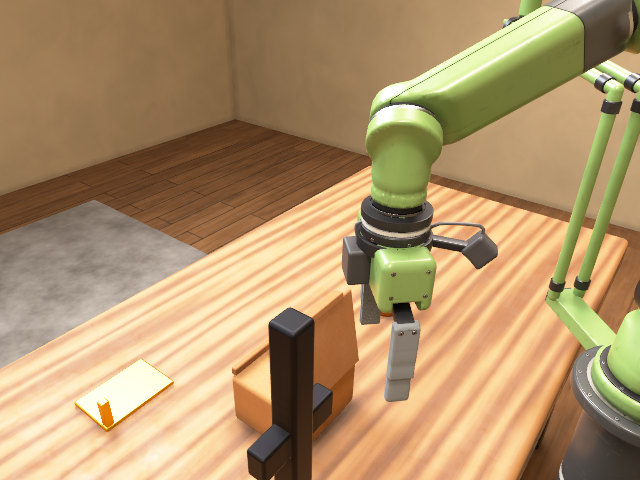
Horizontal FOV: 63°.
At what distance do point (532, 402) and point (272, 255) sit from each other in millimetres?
646

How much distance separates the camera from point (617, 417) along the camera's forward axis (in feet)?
2.011

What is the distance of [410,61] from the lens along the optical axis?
3.400 m

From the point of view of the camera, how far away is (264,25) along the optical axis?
4006 millimetres

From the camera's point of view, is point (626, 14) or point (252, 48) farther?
point (252, 48)

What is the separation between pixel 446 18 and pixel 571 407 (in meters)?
2.335

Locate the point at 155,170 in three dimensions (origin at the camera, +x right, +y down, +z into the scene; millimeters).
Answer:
(-1133, -479, 3590)

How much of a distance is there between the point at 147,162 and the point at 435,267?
358.1cm

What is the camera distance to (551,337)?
1009 mm

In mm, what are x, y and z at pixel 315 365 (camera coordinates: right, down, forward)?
(-6, 173, 719)

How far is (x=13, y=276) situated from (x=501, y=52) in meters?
2.624

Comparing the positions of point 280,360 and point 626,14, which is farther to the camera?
point 280,360

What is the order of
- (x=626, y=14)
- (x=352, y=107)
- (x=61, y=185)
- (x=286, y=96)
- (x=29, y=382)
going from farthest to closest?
1. (x=286, y=96)
2. (x=352, y=107)
3. (x=61, y=185)
4. (x=29, y=382)
5. (x=626, y=14)

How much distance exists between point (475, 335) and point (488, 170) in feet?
8.431

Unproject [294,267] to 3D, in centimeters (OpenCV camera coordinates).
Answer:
(-5.9, 6.4, 120.4)

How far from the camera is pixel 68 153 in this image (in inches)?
136.77

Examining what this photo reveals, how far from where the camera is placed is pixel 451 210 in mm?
1471

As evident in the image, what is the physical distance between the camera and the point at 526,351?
97.4cm

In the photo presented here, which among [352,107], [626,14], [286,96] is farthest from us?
[286,96]

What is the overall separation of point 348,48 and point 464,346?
307.2cm

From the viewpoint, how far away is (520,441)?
79.9 centimetres

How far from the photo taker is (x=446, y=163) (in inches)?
139.13

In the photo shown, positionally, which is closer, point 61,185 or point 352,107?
point 61,185
